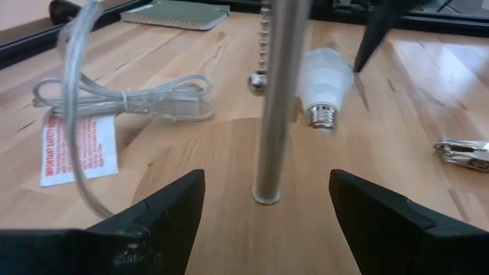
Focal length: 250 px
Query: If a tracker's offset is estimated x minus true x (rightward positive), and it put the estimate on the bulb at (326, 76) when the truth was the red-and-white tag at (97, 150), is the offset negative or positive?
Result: positive
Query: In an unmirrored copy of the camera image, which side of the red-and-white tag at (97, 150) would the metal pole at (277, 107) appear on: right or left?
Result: right
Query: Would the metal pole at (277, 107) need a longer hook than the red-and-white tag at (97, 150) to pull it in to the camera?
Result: no
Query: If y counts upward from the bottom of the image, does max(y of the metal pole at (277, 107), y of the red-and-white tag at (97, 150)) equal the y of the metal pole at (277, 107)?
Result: yes
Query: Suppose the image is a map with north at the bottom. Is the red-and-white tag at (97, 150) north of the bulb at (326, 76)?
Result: yes
